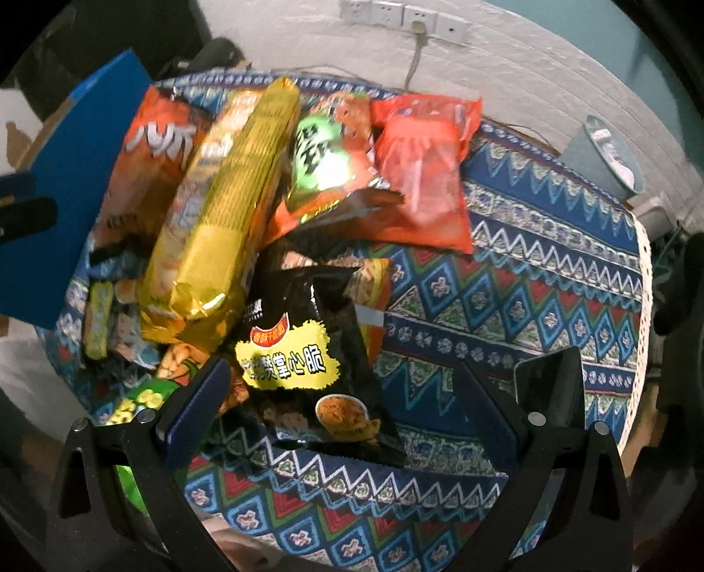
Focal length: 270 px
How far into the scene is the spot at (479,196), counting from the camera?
Roughly 203 millimeters
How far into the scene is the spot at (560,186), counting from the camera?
Roughly 188 millimeters
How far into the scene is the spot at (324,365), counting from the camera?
Roughly 111 millimeters
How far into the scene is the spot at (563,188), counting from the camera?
Roughly 187 millimeters
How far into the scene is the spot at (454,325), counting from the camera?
Roughly 185 millimeters
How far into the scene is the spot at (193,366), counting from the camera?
Roughly 128 millimeters
